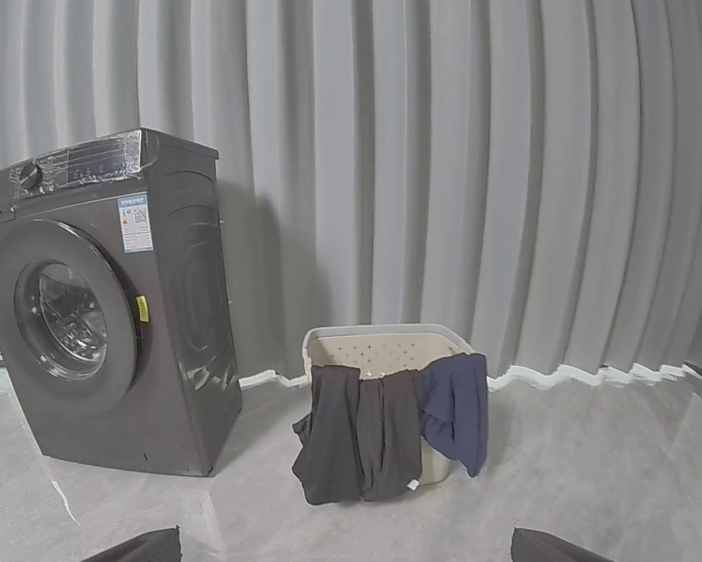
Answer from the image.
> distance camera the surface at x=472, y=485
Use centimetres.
78.2 cm
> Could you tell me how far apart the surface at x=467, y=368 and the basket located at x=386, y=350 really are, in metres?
0.288 m
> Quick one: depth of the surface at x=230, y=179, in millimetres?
1127 mm
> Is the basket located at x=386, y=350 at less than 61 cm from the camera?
no
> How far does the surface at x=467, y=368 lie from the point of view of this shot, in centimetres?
68.6 cm
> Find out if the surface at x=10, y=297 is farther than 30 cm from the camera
yes
